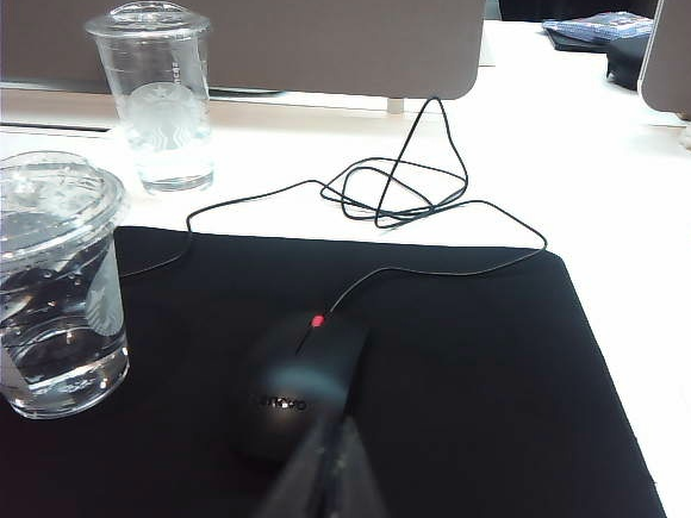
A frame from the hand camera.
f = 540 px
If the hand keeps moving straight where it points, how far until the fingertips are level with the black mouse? Close to 5.1 inches.
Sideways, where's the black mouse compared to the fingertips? Around 1.5 inches to the left.
